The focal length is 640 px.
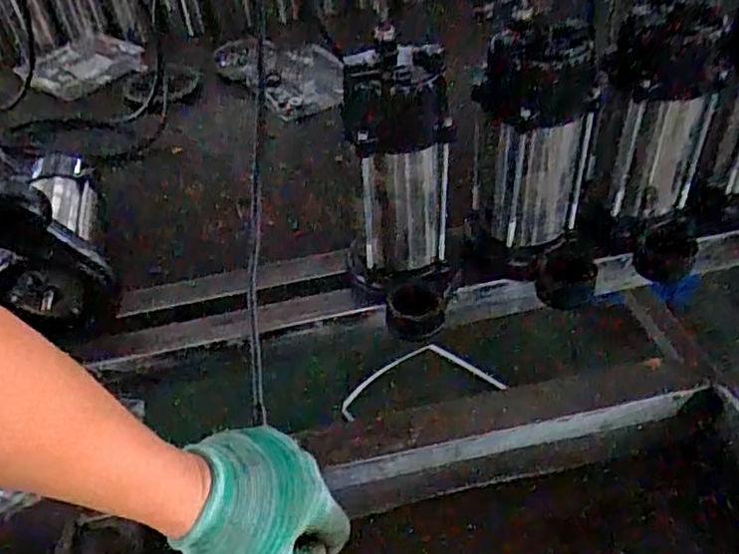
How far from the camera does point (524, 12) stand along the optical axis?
57.5 cm

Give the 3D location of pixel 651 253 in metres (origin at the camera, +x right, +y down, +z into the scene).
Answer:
(0.310, -0.026, 0.702)

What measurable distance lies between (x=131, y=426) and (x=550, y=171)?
0.428m

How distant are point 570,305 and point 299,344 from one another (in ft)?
0.988

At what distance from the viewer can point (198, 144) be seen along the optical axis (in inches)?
36.84

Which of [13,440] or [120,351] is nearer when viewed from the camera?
[13,440]

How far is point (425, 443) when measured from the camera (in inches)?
21.36

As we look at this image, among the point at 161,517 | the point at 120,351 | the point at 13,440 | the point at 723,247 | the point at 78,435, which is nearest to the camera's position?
the point at 13,440

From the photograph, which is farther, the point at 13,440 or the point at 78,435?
the point at 78,435

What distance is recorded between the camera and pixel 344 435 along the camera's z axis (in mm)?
556

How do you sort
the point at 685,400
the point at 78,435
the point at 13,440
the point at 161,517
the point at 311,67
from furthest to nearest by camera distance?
the point at 311,67, the point at 685,400, the point at 161,517, the point at 78,435, the point at 13,440

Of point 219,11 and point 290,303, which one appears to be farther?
point 219,11

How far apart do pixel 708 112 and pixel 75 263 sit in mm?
621

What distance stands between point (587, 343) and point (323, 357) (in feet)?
1.025

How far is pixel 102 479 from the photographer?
34.9cm

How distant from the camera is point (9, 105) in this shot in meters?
1.028

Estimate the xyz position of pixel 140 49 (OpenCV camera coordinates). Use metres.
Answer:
(-0.419, -0.417, 1.173)

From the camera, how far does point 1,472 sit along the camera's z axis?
30.9cm

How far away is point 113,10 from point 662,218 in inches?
38.59

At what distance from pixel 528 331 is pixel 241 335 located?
1.039 feet

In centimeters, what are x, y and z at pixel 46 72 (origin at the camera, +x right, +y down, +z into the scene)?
(-53.6, -34.0, 106.2)

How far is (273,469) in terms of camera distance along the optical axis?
1.462ft

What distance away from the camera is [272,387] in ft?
2.174
